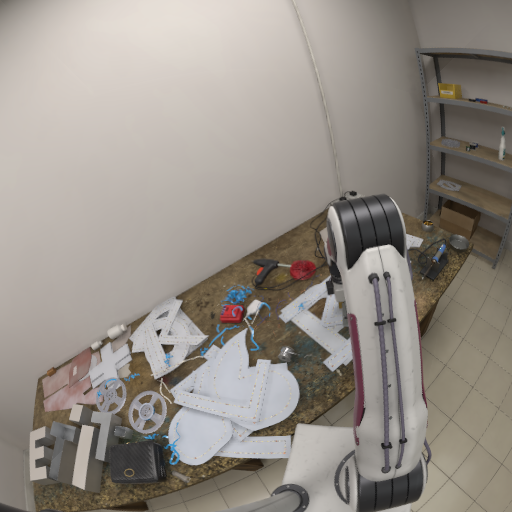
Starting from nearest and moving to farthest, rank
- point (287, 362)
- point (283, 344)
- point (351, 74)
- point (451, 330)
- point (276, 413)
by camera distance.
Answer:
point (276, 413) < point (287, 362) < point (283, 344) < point (351, 74) < point (451, 330)

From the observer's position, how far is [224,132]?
95.6 cm

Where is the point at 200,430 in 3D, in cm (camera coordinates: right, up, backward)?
(-17.6, -55.3, -60.0)

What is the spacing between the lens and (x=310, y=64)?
3.155 ft

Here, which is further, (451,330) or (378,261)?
(451,330)

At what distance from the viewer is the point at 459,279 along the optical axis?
1.50 m

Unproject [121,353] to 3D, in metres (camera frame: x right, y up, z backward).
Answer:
(-0.642, -0.465, -0.947)

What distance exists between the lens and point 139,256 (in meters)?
1.01

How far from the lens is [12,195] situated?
0.59 metres

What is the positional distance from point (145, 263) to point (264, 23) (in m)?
1.32

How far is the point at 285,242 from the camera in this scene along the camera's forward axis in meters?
1.28

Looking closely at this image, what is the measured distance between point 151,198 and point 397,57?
204.9cm

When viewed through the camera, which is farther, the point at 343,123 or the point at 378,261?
the point at 343,123

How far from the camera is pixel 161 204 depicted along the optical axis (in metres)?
0.97

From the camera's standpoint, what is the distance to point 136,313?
1117 mm

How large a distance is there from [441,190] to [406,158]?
46.9 cm

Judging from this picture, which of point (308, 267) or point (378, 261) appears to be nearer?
point (378, 261)

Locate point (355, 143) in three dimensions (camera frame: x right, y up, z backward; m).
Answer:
(0.642, 0.726, -1.329)

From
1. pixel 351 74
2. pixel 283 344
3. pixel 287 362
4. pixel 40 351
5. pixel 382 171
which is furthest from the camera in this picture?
pixel 382 171

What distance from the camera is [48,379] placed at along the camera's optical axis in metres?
0.90

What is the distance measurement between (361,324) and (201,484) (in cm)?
154.4

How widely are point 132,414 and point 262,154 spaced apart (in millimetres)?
1279

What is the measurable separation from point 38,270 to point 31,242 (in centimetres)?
13.9
